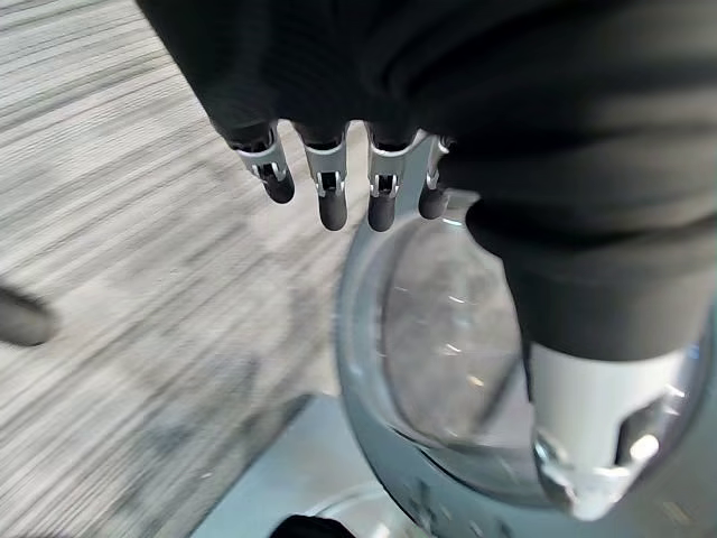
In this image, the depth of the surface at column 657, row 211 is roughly 4.7cm.
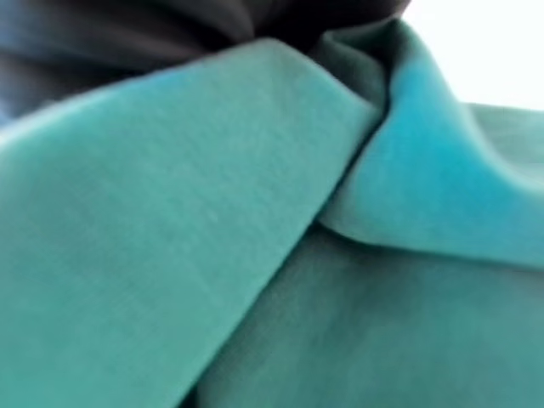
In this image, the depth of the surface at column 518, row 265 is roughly 6.5cm.
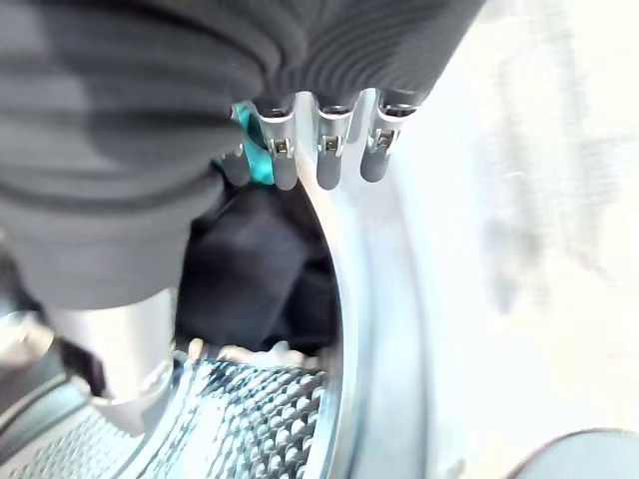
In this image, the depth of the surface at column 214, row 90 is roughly 6.0cm.
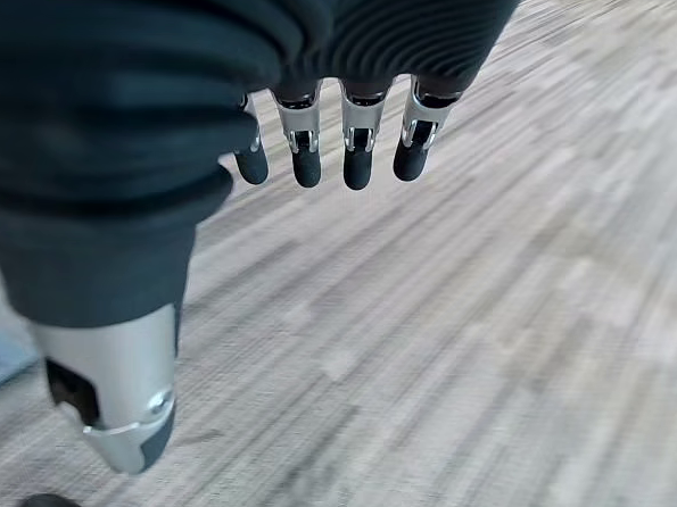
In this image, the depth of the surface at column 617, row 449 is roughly 53.1cm.
